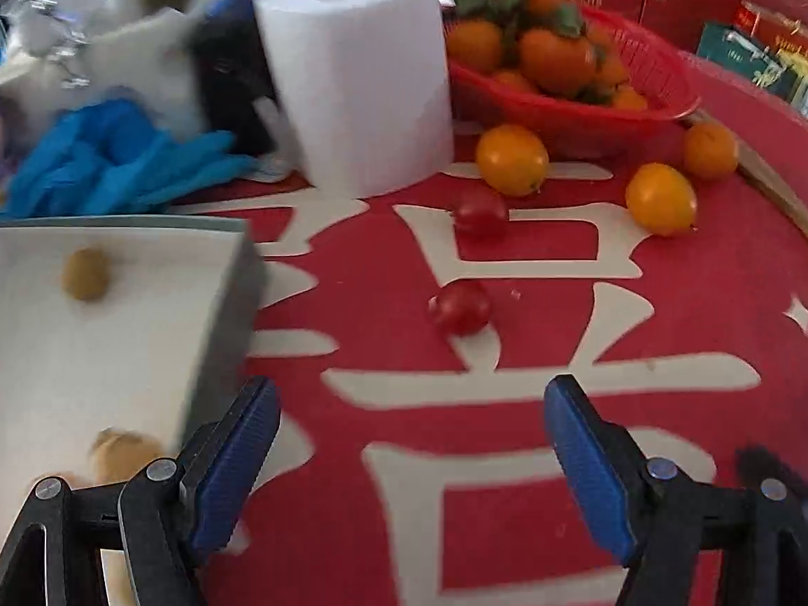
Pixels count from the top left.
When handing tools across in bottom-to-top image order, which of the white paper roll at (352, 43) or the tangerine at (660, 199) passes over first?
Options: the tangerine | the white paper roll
the tangerine

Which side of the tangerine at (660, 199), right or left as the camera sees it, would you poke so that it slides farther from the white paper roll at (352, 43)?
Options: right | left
left

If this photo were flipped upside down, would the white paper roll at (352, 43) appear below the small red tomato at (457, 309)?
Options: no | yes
yes

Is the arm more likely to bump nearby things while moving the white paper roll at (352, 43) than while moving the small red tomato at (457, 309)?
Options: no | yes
yes

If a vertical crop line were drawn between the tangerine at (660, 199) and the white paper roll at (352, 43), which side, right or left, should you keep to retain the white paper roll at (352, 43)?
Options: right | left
left

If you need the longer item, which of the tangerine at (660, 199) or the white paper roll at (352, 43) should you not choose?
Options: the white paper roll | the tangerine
the tangerine

